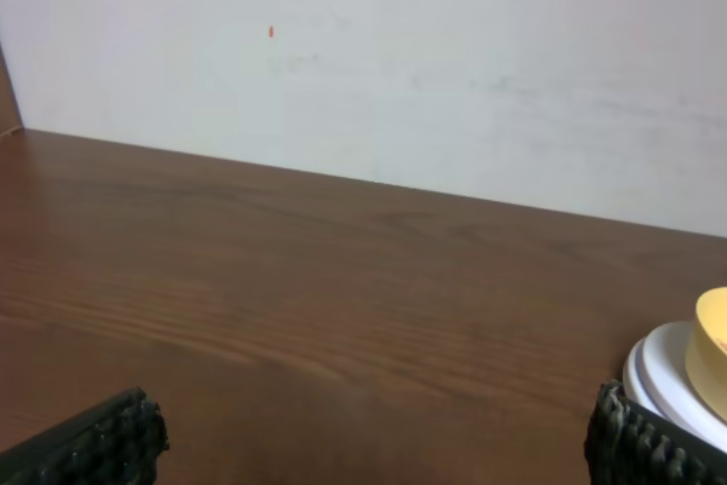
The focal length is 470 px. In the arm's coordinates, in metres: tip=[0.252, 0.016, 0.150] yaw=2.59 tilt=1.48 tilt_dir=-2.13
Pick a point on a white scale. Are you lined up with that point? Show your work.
White scale: at (655, 378)
Where the gripper would land, going straight down: below the picture
Gap right in the picture ≈ 0.199 m
Gap up in the picture ≈ 0.157 m
Picture right, in the arm's axes = (cos(yaw), sin(yaw)) = (cos(2.59), sin(2.59)) = (-0.852, 0.524)
Picture up, in the arm's axes = (-sin(yaw), cos(yaw)) = (-0.524, -0.852)
Move = gap right × picture right + gap up × picture up = 0.199 × (-0.852, 0.524) + 0.157 × (-0.524, -0.852) = (-0.252, -0.029) m
New position = tip + move = (0.252, 0.016) + (-0.252, -0.029) = (0.000, -0.013) m
Length of the move = √((-0.252)² + (-0.029)²) = 0.254 m
Lined up (within 0.02 m)? 0.254 ≥ 0.02, so no
